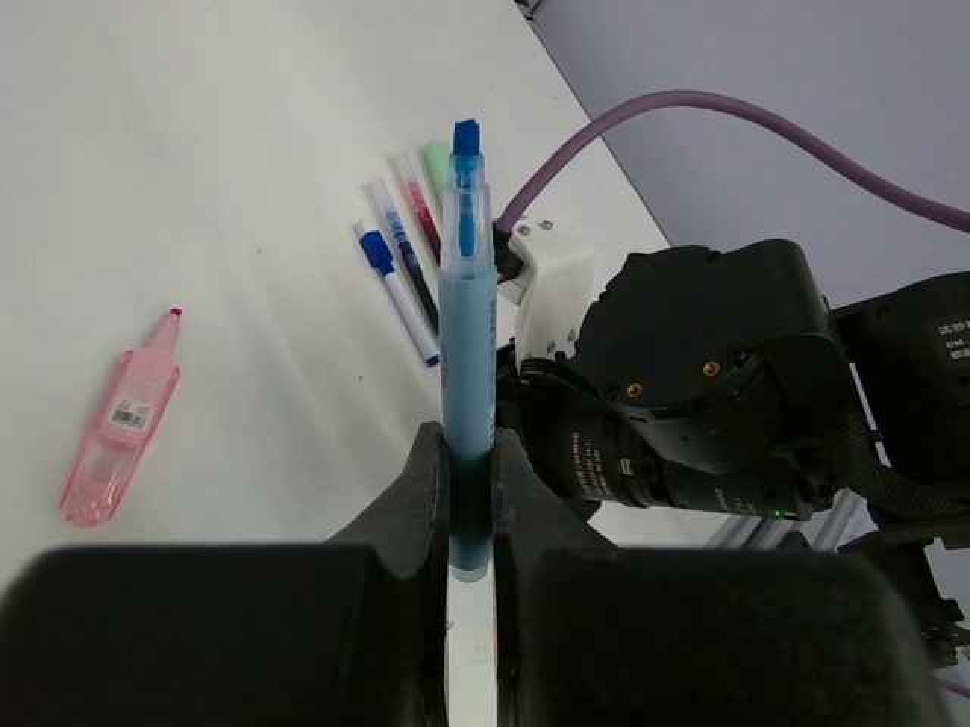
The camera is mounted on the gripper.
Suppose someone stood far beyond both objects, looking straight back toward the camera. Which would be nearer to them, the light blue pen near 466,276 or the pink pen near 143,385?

The pink pen.

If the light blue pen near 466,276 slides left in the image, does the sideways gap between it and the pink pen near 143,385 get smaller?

Yes.

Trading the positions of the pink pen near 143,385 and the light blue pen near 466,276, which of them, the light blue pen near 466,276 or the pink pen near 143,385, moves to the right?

The pink pen.

